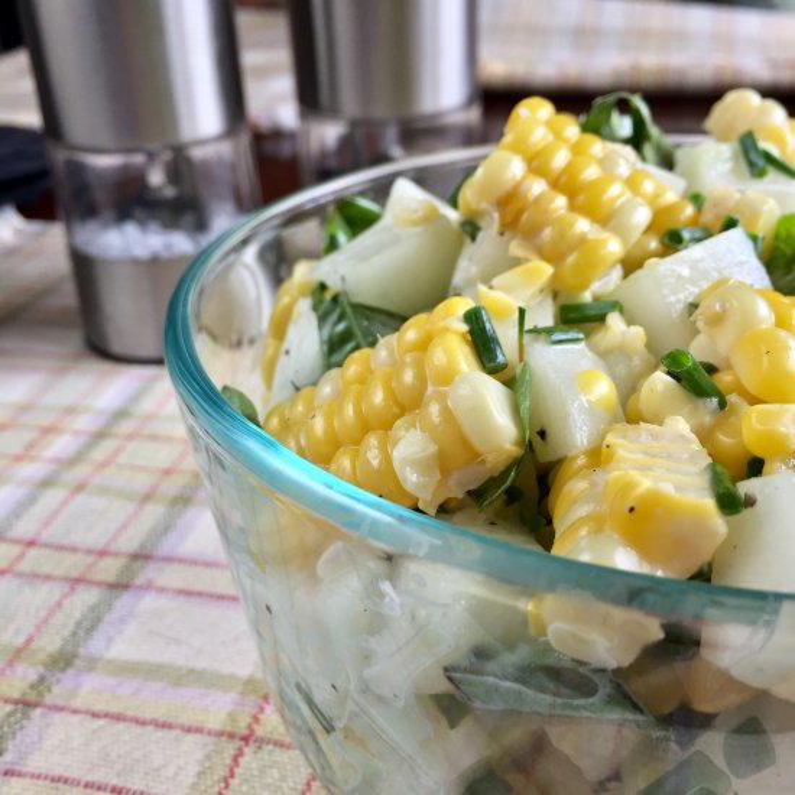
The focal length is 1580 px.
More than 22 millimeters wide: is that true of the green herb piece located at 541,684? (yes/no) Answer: no
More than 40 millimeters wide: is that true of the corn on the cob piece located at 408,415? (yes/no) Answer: no
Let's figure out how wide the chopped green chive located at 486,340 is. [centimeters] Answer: Best guess: 0.4 centimeters.
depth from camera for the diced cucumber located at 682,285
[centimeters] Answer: Estimated at 27.1 centimeters.
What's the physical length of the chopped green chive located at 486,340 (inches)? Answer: Approximately 0.4 inches.
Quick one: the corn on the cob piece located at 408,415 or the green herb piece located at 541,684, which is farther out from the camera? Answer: The corn on the cob piece is farther.
